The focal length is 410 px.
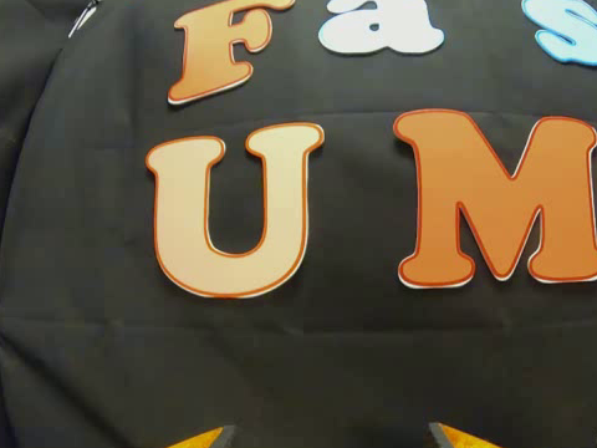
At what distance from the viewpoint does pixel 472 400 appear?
0.521 meters

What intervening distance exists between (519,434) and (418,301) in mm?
327

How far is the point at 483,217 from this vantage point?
547 mm

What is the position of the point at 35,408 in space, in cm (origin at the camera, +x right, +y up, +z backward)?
(-52.3, -38.3, -56.6)

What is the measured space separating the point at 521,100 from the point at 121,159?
74.5cm

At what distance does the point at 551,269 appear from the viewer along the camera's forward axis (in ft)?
1.675

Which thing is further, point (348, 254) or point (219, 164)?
point (219, 164)

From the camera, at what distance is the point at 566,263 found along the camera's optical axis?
0.506 m

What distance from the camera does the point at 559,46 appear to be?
0.608 metres

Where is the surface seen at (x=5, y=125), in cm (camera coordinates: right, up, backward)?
(-61.9, 25.6, -65.0)

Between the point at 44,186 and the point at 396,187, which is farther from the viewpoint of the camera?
the point at 44,186

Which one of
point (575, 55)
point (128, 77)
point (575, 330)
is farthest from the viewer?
point (128, 77)

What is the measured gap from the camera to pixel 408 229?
22.84 inches

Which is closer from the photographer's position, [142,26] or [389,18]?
[389,18]

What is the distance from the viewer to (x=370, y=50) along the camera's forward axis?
2.244ft

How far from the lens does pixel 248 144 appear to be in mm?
675

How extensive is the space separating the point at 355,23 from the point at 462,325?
0.682 metres

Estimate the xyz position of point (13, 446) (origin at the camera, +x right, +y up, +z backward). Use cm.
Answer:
(-59.1, -47.5, -51.9)

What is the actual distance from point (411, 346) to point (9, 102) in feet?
3.152

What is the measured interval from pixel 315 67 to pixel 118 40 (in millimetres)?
505

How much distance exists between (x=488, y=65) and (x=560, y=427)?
0.750m

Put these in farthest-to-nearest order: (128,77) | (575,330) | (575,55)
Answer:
(128,77) > (575,55) > (575,330)

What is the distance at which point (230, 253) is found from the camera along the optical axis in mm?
646
